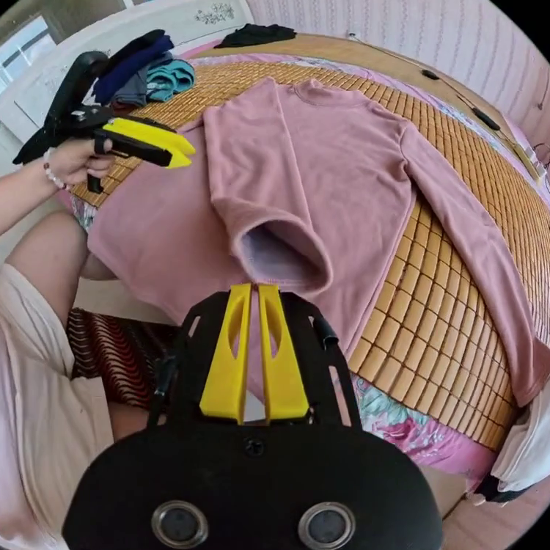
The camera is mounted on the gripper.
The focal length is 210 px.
Work out how far point (x=272, y=195) is from the camera's viewpoint. Estimated at 34.8 cm.
does point (x=396, y=212) sit further than 20 cm away from the lens yes
Is the gap between the camera and point (x=375, y=422) smaller than 50 cm? yes
Estimate, in the real 3D scene, the distance from point (x=127, y=184) to point (x=219, y=280). About 38.5 cm.
Please estimate how far point (x=396, y=212) lies from point (x=129, y=210). The distance is about 53.8 cm.
